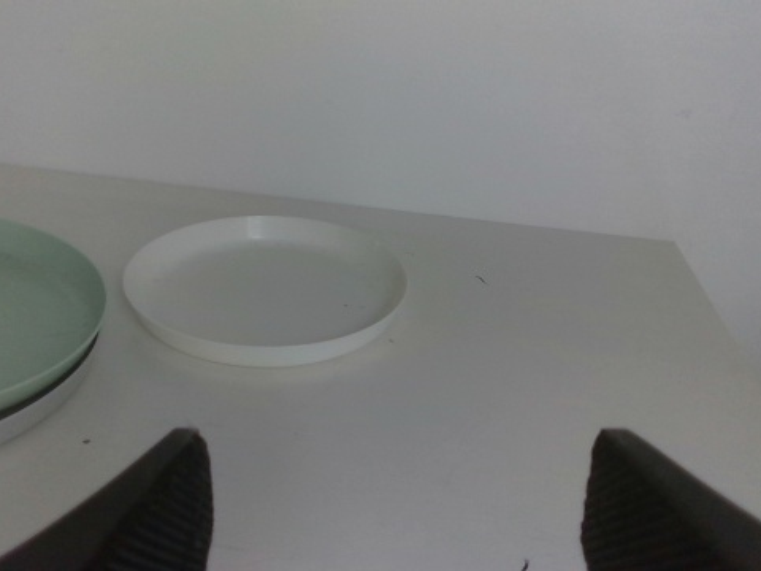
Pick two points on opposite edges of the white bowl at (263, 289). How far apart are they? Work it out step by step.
Real size ~ 18.3 cm
Opposite edges: (124, 291), (406, 291)
Apparent size = 406 - 124 = 282 px
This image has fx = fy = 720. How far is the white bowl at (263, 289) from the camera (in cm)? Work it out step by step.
Depth = focal length * real size / apparent size = 720 * 18.3 / 282 = 46.7 cm
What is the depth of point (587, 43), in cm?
56.7
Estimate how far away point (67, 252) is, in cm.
47.1
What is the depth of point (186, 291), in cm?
48.6
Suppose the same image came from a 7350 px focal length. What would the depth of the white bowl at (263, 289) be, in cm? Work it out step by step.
Depth = focal length * real size / apparent size = 7350 * 18.3 / 282 = 477.0 cm
